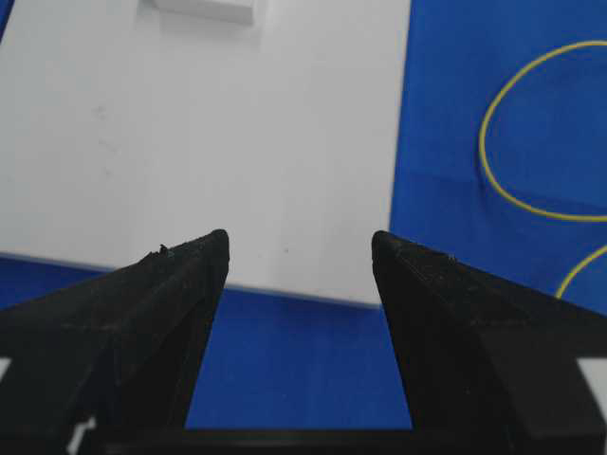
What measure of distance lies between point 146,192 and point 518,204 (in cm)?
18.9

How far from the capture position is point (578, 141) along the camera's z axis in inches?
13.20

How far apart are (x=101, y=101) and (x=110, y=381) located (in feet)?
0.834

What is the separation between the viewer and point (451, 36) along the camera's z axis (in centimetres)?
35.3

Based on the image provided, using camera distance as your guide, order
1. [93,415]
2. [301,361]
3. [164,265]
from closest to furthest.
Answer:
[93,415], [164,265], [301,361]

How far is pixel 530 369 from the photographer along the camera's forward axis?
84mm

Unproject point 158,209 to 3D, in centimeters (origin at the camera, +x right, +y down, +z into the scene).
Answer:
(-6.7, -0.7, 30.0)

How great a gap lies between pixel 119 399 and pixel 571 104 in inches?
12.81

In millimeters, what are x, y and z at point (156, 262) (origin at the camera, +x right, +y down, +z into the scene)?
(-29, 8, 131)

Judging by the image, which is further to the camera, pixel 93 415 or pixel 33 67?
pixel 33 67

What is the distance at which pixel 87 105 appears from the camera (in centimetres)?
31.6

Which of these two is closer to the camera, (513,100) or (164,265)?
(164,265)

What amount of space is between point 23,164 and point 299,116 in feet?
0.469

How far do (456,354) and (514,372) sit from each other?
0.015 meters

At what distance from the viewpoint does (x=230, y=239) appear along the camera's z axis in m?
0.297

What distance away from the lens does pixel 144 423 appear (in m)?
0.120

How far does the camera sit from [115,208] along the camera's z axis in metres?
0.300

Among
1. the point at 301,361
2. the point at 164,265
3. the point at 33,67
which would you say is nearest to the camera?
the point at 164,265

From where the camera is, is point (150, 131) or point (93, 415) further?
point (150, 131)

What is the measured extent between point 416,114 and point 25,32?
0.720ft

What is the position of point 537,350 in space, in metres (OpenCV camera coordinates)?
(0.036, 0.019, 0.089)

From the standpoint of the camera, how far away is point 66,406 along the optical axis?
0.089 metres

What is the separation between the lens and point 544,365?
0.085 metres
